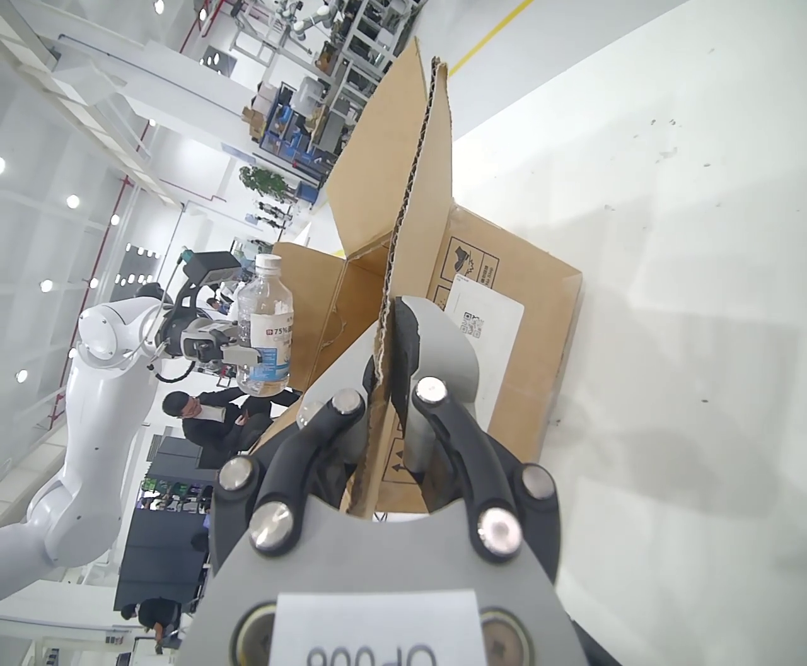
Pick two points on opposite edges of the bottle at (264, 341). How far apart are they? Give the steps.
Physical size ≈ 17.3 cm
Edge pixels: (264, 396), (265, 254)
Size in the image = √((265 − 264)² + (396 − 254)²) = 142 px
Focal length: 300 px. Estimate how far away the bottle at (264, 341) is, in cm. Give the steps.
Distance from the camera = focal length × physical size / size in the image = 300 × 17.3 / 142 = 36.5 cm
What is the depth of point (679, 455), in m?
0.190
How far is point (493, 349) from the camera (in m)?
0.214
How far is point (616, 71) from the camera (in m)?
0.319
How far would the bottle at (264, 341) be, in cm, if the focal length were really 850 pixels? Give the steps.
Distance from the camera = focal length × physical size / size in the image = 850 × 17.3 / 142 = 103.6 cm
